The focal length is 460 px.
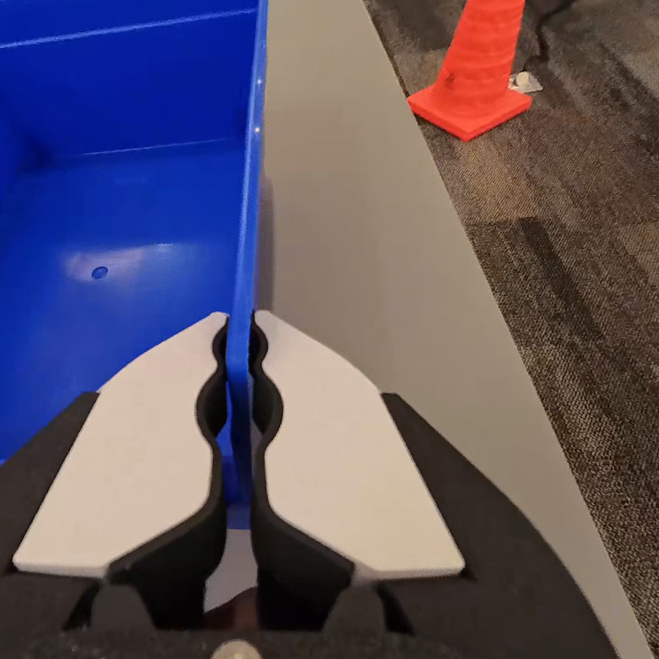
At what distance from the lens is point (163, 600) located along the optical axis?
0.215 ft

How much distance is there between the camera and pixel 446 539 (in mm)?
70

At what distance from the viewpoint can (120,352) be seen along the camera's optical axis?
215 millimetres

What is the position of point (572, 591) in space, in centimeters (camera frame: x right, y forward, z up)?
(3.1, 6.6, -3.5)

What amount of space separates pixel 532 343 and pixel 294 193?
3.156 feet

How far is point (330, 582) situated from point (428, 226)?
278 mm

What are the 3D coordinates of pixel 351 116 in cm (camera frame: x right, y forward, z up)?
(1.2, 39.7, 17.3)

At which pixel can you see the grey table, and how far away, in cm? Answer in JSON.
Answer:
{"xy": [335, 219], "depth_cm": 32.1}

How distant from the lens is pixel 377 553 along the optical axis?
66 millimetres

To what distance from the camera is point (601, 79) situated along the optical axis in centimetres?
184.1

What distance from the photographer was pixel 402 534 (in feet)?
0.228

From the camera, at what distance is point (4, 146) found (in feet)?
0.976

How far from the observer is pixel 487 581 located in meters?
0.066
